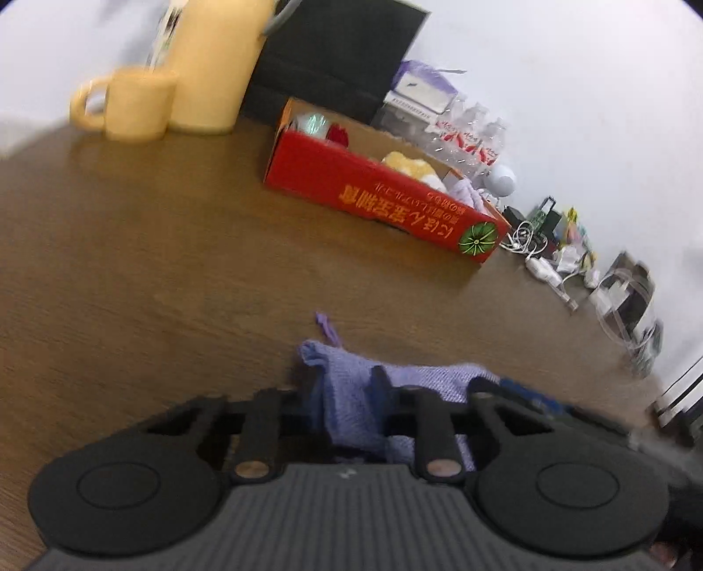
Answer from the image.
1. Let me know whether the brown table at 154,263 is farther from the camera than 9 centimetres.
Yes.
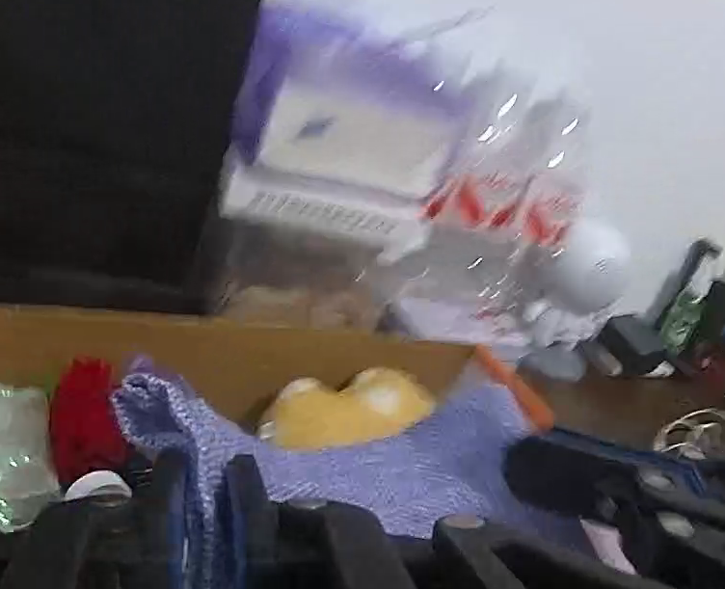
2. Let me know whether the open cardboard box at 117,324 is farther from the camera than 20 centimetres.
Yes.
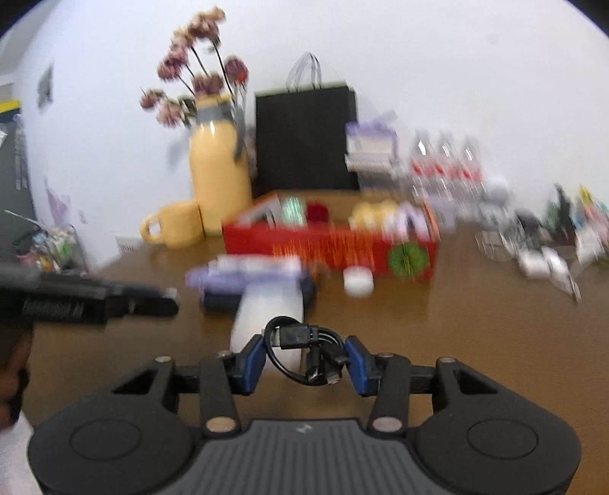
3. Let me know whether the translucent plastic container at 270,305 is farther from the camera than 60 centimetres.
No.
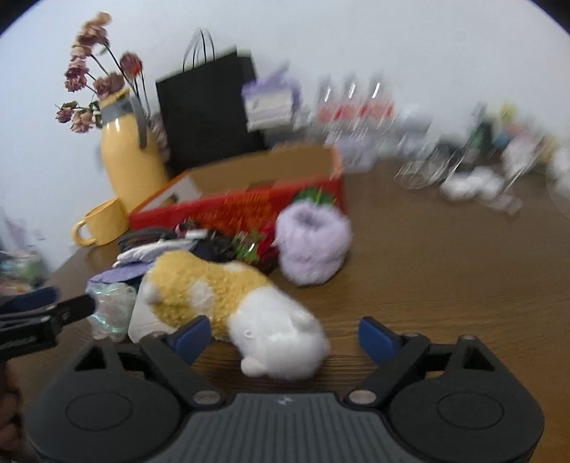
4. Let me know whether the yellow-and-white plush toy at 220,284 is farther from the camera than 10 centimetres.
Yes.
